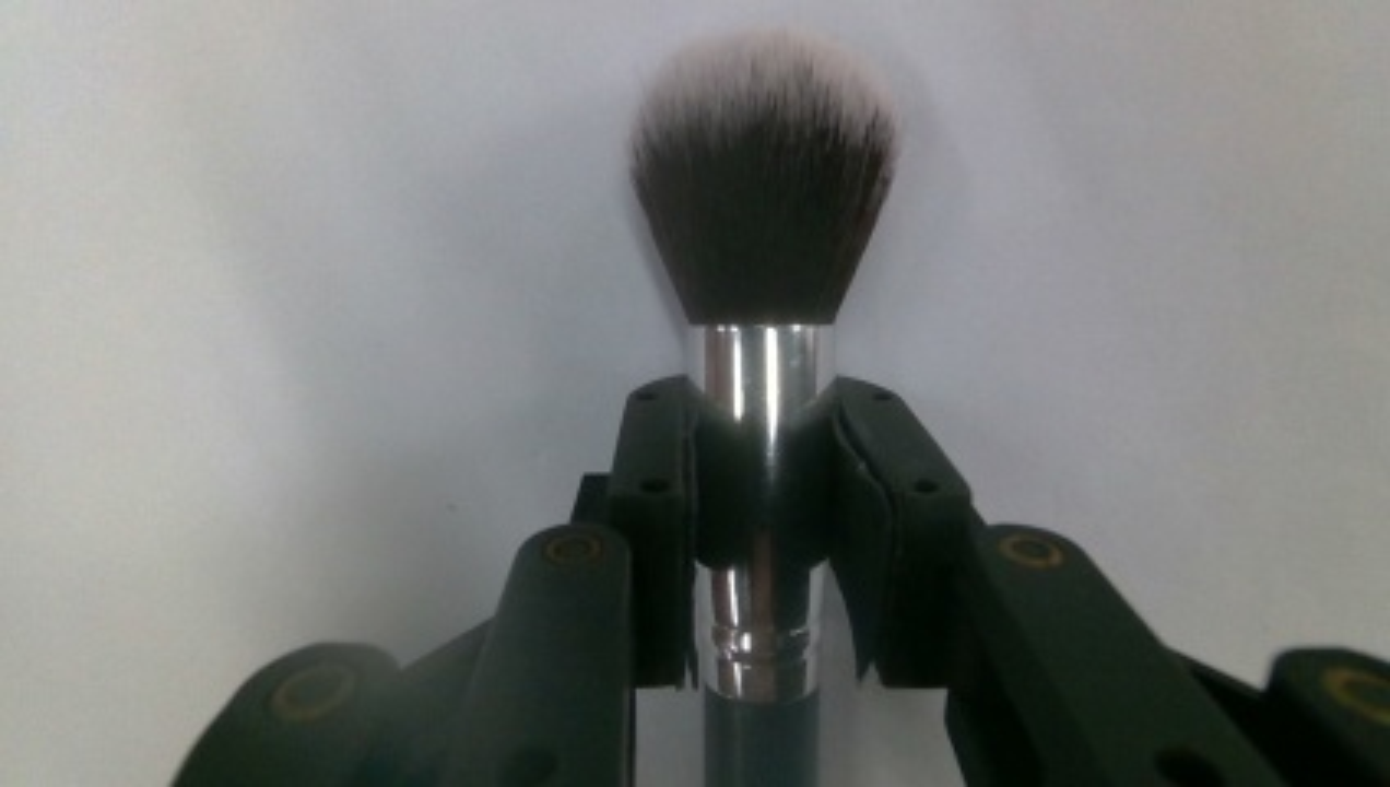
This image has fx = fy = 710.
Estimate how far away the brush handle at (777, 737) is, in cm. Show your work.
Real span ≈ 1.3 cm
Edges: (706, 737), (817, 737)
Span in pixels = 817 − 706 = 111 px
Distance from the camera = focal length × real span / span in pixels = 710 × 1.3 / 111 = 8.3 cm
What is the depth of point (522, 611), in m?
0.06
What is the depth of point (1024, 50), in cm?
10.4
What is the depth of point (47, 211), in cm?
11.1
